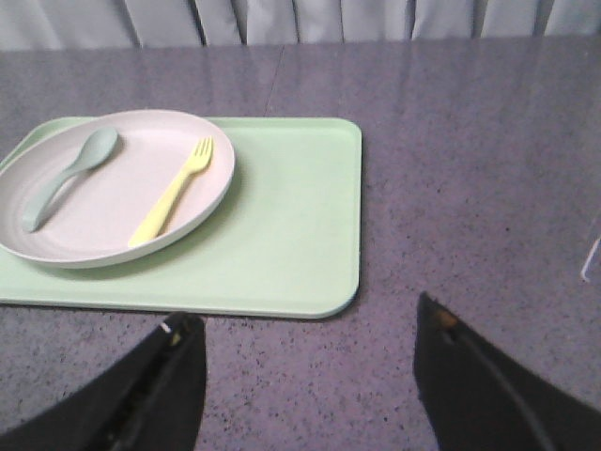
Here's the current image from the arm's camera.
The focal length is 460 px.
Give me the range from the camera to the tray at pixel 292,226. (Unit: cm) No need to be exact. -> 41 cm.
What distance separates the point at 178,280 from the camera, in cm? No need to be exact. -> 37 cm.
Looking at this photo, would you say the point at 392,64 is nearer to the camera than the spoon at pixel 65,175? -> No.
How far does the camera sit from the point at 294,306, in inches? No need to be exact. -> 13 in.
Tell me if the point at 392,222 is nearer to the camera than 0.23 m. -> No.
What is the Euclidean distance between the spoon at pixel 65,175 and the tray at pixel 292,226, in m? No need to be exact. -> 0.24 m.
